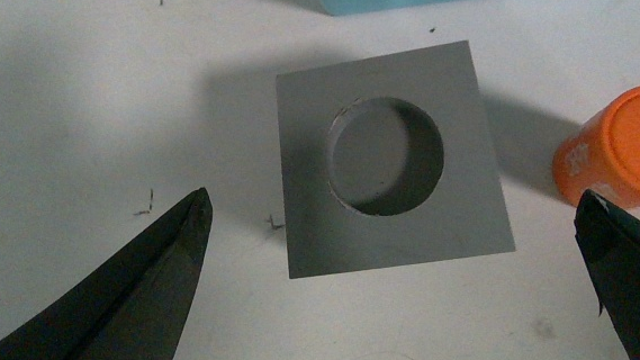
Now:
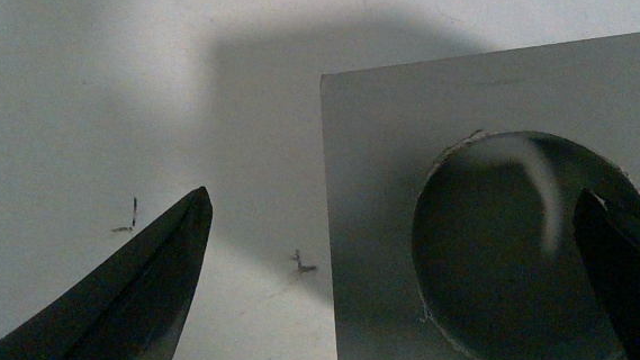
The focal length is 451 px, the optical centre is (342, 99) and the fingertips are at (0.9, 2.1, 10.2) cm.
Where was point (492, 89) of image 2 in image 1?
[365, 77]
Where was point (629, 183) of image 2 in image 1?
[431, 119]
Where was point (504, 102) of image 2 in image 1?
[372, 83]
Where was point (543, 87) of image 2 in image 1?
[391, 74]
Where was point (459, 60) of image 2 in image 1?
[349, 63]
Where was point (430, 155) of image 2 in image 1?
[334, 112]
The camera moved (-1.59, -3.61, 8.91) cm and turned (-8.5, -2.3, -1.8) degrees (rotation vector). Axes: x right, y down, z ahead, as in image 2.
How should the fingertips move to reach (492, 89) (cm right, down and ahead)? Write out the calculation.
Same point in image 1: (365, 77)
Lens distortion: small
Corrected for the turn = (365, 77) rotated by (8.5, 2.3, 1.8) degrees = (386, 10)
Disparity in x = 386 - 492 = -106 px
Pixels from centre = 386 - 342 = 44 px
Depth = (focal length * move right - pixels from centre * move ahead) / disparity = (451 * (-1.59) - 44 * 8.91) / (-106) = (-717.09 - 392.04) / (-106) = -1109.13 / (-106) = 10.5 cm
Right of the camera = (x - centre x) * depth / focal length = (492 - 342) * 10.5 / 451 = 3.5 cm
Down from the camera = (y - centre y) * depth / focal length = (89 - 99) * 10.5 / 451 = -0.2 cm
Offset = (right, down, depth) - fingertips = (3.5, -0.2, 10.5) - (0.9, 2.1, 10.2) = (2.6, -2.3, 0.3) cm
If I closed now, would that point be between the fingertips? no
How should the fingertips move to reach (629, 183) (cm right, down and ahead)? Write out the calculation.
Same point in image 1: (431, 119)
Lens distortion: small
Corrected for the turn = (431, 119) rotated by (8.5, 2.3, 1.8) degrees = (451, 55)
Disparity in x = 451 - 629 = -178 px
Pixels from centre = 451 - 342 = 109 px
Depth = (focal length * move right - pixels from centre * move ahead) / disparity = (451 * (-1.59) - 109 * 8.91) / (-178) = (-717.09 - 971.19) / (-178) = -1688.28 / (-178) = 9.5 cm
Right of the camera = (x - centre x) * depth / focal length = (629 - 342) * 9.5 / 451 = 6.0 cm
Down from the camera = (y - centre y) * depth / focal length = (183 - 99) * 9.5 / 451 = 1.8 cm
Offset = (right, down, depth) - fingertips = (6.0, 1.8, 9.5) - (0.9, 2.1, 10.2) = (5.1, -0.3, -0.7) cm
If I closed now, would that point be between the fingertips? no
